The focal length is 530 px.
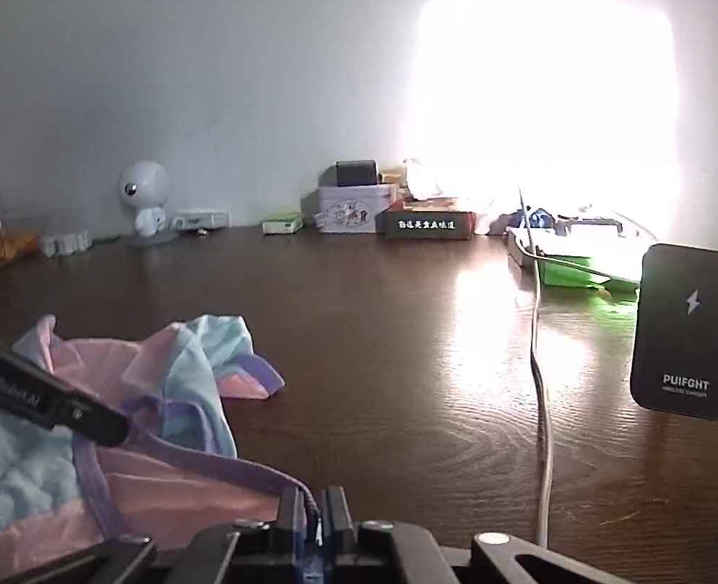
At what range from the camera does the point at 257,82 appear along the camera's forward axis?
0.777 meters

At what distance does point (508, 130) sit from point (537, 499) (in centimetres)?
61.5

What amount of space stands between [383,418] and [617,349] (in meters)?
0.191

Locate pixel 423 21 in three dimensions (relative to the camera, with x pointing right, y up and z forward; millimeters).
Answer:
(98, 392, 696)

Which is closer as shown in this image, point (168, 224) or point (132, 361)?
point (132, 361)

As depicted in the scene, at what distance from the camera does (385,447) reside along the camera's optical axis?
26.1cm

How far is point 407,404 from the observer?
0.300m

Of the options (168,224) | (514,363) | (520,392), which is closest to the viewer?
(520,392)

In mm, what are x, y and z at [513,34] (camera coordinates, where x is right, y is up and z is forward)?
(222, 370, 673)

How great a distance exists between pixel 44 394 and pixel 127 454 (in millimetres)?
52

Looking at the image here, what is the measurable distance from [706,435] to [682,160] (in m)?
0.571

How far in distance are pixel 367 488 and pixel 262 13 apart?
744mm

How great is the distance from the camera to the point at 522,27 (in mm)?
666

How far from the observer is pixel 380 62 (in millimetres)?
730

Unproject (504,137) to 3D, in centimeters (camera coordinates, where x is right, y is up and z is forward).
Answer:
(20.8, 22.5, 72.5)

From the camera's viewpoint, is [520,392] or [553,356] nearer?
[520,392]

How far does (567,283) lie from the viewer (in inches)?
19.00

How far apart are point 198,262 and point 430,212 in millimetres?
298

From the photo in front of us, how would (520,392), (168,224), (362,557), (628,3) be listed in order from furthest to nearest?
(168,224)
(628,3)
(520,392)
(362,557)

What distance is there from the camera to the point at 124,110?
837 mm

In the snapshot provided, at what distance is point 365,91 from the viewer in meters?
0.749

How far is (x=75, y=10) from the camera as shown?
0.788 meters

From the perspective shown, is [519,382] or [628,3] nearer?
[519,382]
